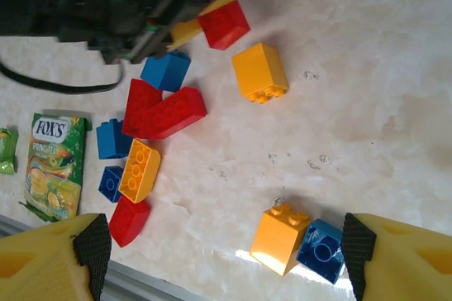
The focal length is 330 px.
To centre the blue brick at (321, 255) in the photo, should the camera be panned left or right?
right
To push the blue brick at (321, 255) off the farther of the photo's left and right edges, which side of it do I poke, right or left?
right
